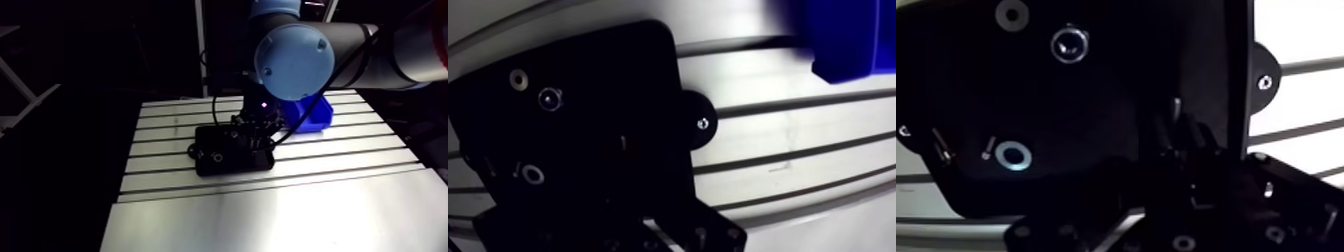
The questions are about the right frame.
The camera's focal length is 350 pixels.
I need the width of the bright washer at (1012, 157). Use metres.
0.024
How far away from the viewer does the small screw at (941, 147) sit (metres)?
0.198
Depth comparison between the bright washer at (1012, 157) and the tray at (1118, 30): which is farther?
bright washer
